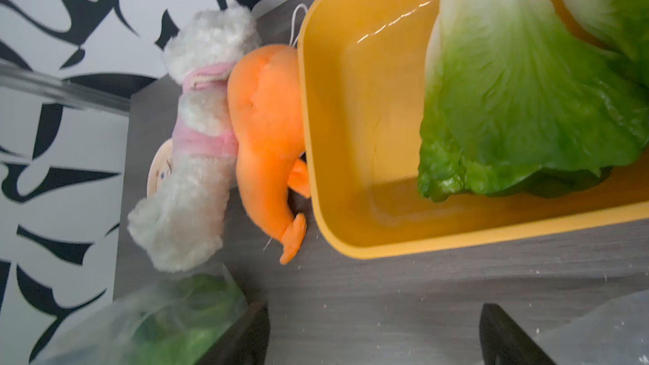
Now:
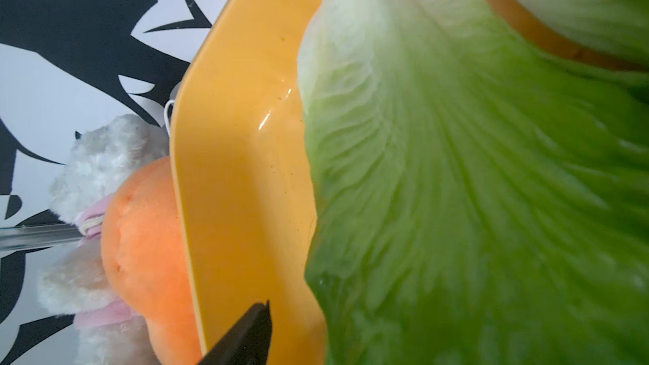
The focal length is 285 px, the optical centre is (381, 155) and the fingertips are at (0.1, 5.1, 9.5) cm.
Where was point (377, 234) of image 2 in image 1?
[489, 89]
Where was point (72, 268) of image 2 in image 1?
[208, 99]
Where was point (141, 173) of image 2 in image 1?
[268, 49]
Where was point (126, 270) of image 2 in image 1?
[257, 108]
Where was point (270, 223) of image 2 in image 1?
[347, 113]
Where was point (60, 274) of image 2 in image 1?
[201, 99]
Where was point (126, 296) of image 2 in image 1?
[248, 126]
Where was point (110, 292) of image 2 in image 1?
[224, 125]
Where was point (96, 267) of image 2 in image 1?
[221, 105]
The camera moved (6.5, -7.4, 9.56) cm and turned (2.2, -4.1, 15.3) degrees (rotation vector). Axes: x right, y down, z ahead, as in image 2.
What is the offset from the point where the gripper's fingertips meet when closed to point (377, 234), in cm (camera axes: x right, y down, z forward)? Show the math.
Match in image 1: (489, 89)
Lens distortion: small, but non-square pixels can throw off triangulation
Depth ≈ 9.1 cm
Right of the camera = (x - centre x) · depth / focal length = (377 - 381) · 9.1 / 285 = -0.1 cm
Down from the camera = (y - centre y) · depth / focal length = (234 - 155) · 9.1 / 285 = 2.5 cm
Offset = (right, down, depth) - fingertips = (-0.1, 2.5, 9.1) - (0.1, 5.1, 9.5) = (-0.2, -2.6, -0.4) cm
Between the fingers? no
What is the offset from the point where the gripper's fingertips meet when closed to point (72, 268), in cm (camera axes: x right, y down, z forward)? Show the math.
Match in image 1: (208, 99)
Lens distortion: small
Corrected for the turn = (208, 99) rotated by (-2.2, 4.1, -15.3) degrees = (228, 155)
Parallax in x = 228 - 72 = 156 px
Pixels from centre = 228 - 381 = -153 px
Depth = (focal length · move right - pixels from centre · move ahead) / parallax = (285 · 6.5 - (-153) · 9.56) / 156 = (1852.5 - (-1462.68)) / 156 = 3315.18 / 156 = 21.3 cm
Right of the camera ≈ -23.2 cm
Down from the camera ≈ 7.9 cm
Offset = (right, down, depth) - fingertips = (-23.2, 7.9, 21.3) - (0.1, 5.1, 9.5) = (-23.3, 2.8, 11.8) cm
Between the fingers? no
